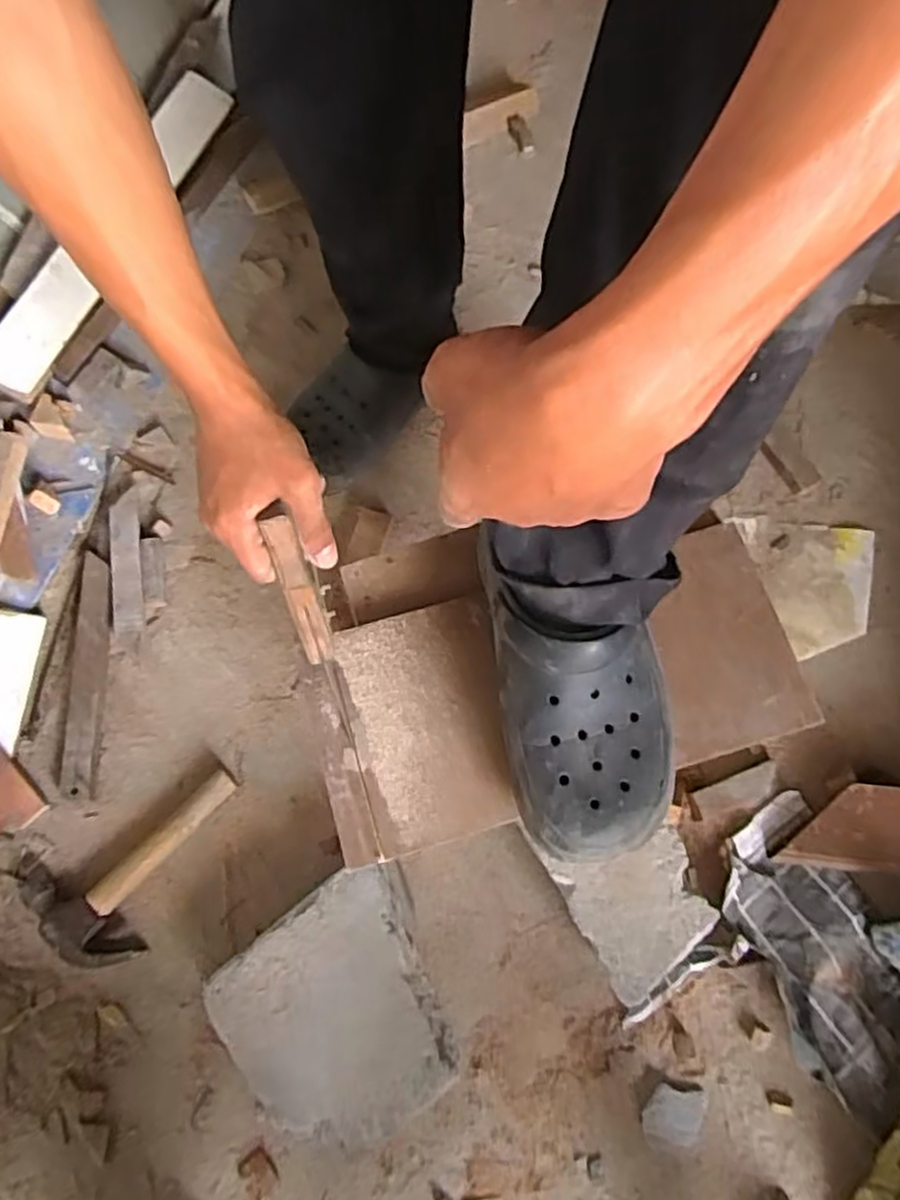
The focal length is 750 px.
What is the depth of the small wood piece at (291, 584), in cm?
48.2
